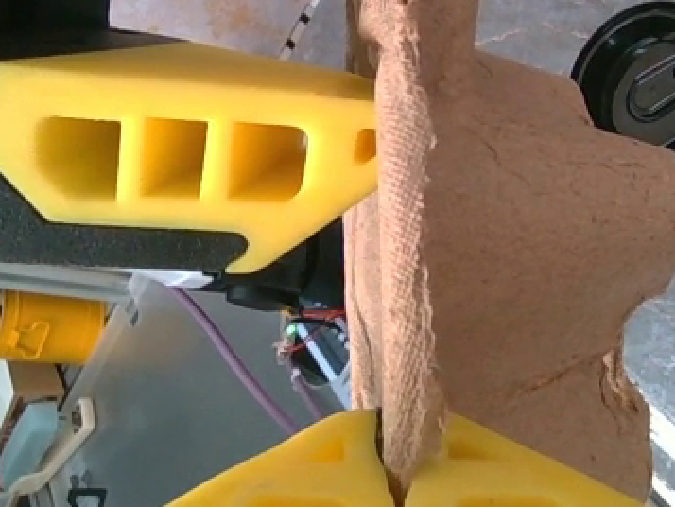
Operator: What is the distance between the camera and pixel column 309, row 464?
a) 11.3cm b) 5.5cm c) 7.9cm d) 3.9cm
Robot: c) 7.9cm
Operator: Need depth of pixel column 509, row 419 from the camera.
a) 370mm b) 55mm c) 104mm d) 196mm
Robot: c) 104mm
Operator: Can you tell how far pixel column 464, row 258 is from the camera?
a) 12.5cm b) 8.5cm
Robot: b) 8.5cm
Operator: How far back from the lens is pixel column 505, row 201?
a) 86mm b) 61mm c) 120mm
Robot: a) 86mm
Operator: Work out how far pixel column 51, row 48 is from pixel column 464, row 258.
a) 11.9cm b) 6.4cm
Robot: b) 6.4cm
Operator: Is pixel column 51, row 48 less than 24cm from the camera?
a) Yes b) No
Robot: a) Yes
